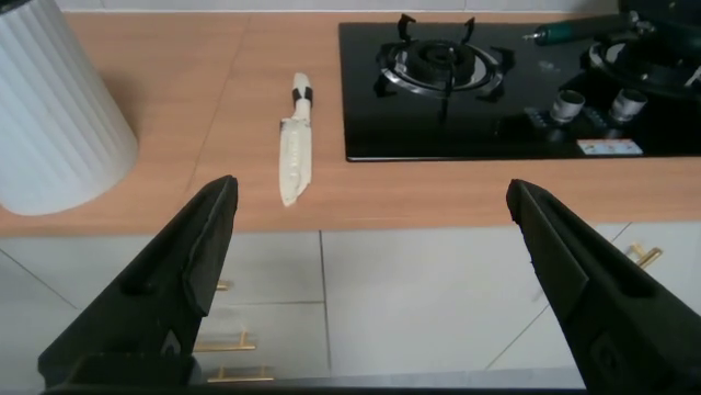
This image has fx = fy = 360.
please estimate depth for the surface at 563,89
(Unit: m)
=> Approx. 0.60 m.
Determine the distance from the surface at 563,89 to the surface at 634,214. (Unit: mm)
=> Approx. 258 mm.
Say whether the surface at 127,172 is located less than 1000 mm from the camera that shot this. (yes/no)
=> Yes.
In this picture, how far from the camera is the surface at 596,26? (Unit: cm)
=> Approx. 58 cm.
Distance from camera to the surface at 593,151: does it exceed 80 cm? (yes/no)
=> No.
